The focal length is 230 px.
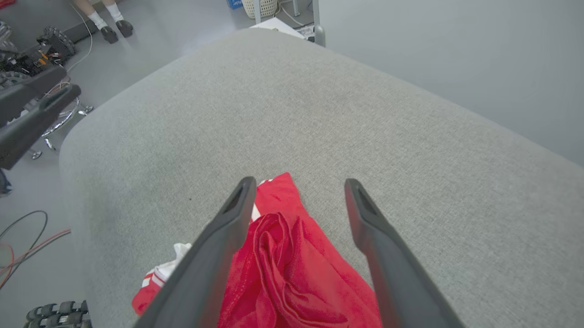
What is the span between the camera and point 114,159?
34.1 cm

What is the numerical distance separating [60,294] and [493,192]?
1.041 meters

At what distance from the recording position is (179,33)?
1549 millimetres

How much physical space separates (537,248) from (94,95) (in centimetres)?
182.2

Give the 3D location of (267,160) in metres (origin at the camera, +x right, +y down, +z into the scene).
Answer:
(-0.028, -0.003, 0.274)

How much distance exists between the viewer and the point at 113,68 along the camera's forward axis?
146.1cm

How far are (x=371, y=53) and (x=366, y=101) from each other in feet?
1.247

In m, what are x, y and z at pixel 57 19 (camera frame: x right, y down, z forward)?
(-1.885, -1.157, 1.690)

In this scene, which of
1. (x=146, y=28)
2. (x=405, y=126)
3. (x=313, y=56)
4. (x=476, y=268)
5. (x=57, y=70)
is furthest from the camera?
(x=146, y=28)

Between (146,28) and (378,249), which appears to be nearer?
(378,249)

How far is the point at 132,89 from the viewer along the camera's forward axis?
1.468ft

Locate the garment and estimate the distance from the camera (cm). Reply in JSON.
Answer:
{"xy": [283, 264], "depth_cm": 16.6}

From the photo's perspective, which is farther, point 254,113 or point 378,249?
point 254,113

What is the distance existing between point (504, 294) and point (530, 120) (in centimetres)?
38.7

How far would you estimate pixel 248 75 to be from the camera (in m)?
0.385

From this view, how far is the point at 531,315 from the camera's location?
15.5cm

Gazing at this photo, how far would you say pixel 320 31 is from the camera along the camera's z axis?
716mm

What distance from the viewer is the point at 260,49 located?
0.441 m
